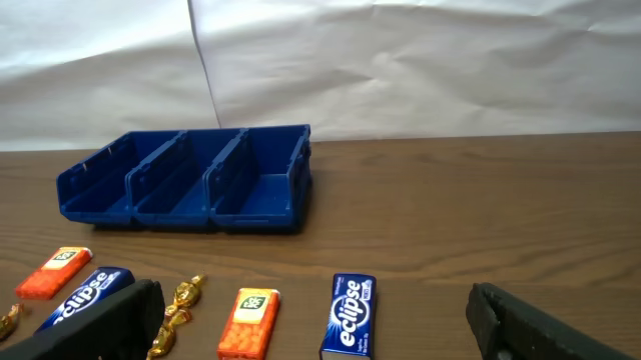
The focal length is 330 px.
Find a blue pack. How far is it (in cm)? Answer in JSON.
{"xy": [348, 343], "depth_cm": 24.1}
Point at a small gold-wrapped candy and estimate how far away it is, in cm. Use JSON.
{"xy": [163, 343], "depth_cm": 8.9}
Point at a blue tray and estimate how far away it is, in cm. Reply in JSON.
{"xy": [223, 178], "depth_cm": 40.3}
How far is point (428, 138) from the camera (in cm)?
59.7
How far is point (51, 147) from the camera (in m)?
0.72
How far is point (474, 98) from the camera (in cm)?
55.4
